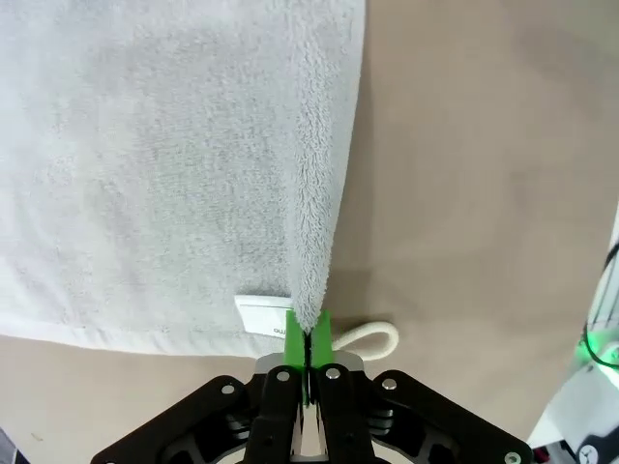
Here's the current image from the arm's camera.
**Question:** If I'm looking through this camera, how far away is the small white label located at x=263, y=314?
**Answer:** Approximately 17.2 centimetres

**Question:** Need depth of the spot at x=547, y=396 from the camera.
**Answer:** Approximately 19.1 centimetres

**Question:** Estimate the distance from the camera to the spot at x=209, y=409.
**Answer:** Approximately 9.0 centimetres

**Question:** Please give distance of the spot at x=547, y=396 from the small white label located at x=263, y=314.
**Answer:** Approximately 20.9 centimetres

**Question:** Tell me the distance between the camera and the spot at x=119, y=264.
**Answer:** Approximately 16.6 centimetres

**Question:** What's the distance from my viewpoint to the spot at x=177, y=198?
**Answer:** Approximately 15.1 centimetres

